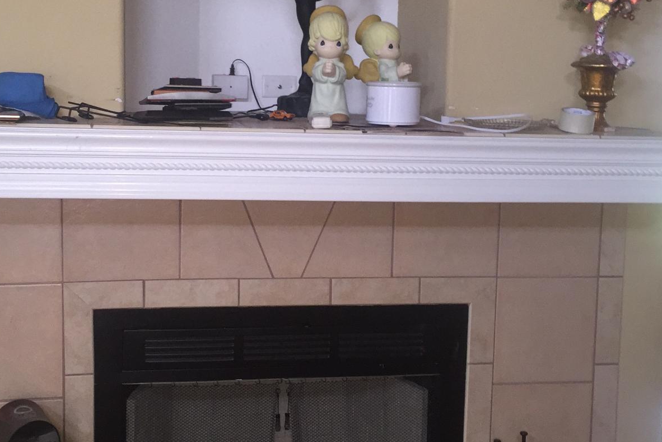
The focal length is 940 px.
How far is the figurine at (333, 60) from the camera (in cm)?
234.8
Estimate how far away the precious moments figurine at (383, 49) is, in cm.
254.6
